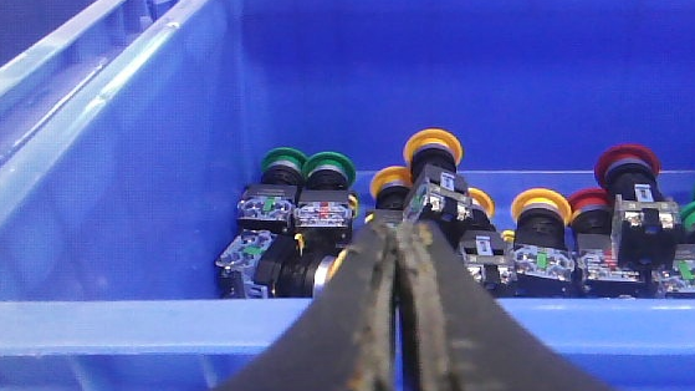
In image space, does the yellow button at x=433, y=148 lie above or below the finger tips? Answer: In the picture, the yellow button at x=433, y=148 is above the finger tips.
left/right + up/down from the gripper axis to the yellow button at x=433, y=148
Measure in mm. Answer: The gripper should go 30 mm right and 82 mm down.
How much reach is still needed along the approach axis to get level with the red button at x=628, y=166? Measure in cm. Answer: 24.6 cm.
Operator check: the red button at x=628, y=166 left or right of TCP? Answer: Right, no doubt.
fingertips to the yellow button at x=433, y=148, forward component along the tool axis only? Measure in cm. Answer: Looks like 27.1 cm.
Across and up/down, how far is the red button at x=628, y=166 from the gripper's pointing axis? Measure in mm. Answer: The sideways and vertical offset from the gripper's axis to the red button at x=628, y=166 is 147 mm right and 83 mm down.
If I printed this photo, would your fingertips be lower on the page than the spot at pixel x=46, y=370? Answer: No.
